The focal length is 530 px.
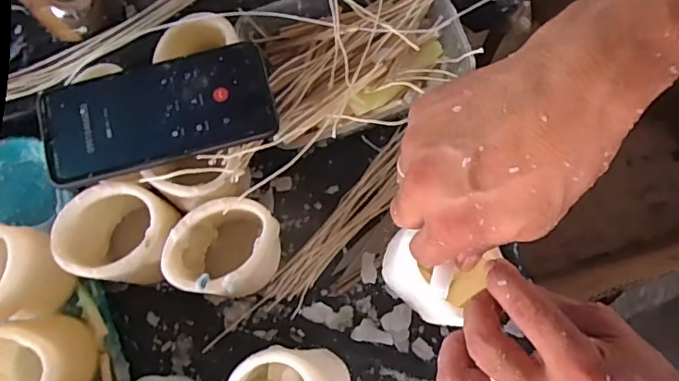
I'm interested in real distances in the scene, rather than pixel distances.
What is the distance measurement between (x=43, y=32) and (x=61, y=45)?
0.028 metres

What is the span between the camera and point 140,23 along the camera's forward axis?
42.9 centimetres

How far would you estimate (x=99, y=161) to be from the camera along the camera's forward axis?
1.174 feet

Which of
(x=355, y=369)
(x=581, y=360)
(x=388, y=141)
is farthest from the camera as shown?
(x=388, y=141)

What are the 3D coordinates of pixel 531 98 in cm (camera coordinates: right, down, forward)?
(8.4, -4.0, 23.2)

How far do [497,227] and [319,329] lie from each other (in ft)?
0.711

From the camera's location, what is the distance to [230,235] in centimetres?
43.8

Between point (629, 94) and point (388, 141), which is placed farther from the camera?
point (388, 141)

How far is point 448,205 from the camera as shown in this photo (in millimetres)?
247

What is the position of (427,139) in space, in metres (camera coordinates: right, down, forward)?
(0.043, -0.025, 0.259)

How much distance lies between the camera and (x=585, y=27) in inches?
9.12

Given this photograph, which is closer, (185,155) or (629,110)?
(629,110)

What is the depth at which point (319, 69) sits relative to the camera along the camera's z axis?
0.408 metres

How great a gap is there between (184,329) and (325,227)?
0.138 meters

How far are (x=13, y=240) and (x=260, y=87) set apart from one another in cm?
19.8

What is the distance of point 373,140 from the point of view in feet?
1.500

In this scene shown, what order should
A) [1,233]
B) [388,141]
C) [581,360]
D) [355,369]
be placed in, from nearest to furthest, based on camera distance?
[581,360] < [1,233] < [355,369] < [388,141]

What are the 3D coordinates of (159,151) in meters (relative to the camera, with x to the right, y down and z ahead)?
(-0.122, -0.027, 0.360)

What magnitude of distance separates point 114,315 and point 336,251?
183 mm

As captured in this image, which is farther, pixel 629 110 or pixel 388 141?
pixel 388 141

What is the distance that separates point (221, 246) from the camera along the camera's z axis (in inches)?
17.06

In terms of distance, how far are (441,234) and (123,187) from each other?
0.231 meters

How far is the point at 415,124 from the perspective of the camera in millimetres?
273
